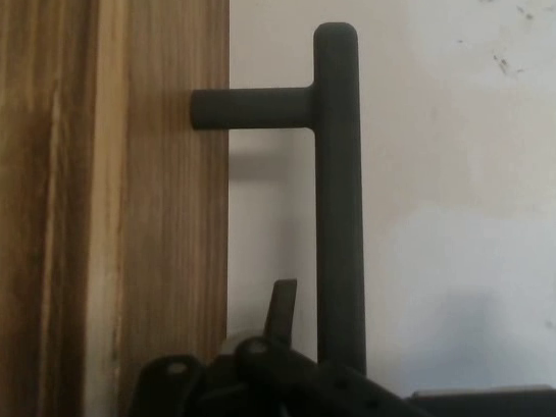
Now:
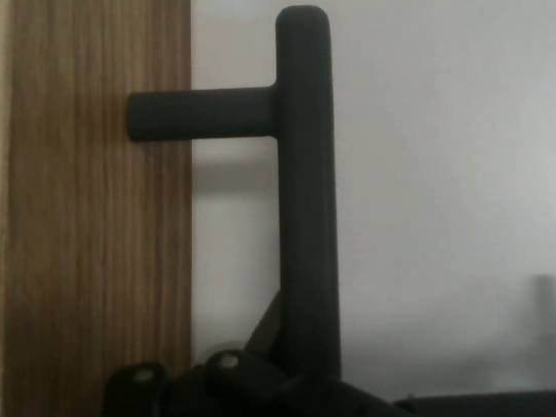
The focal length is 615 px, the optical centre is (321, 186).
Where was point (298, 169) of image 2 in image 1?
moved
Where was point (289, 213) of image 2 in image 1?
moved
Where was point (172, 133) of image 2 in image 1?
moved
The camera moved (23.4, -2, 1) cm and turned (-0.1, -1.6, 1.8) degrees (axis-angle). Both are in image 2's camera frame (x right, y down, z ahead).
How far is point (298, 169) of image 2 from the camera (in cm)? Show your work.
In image 1: it moved, so can't triangulate
Depth ≈ 14.0 cm
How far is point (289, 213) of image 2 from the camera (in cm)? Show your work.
In image 1: it moved, so can't triangulate
Depth ≈ 13.8 cm
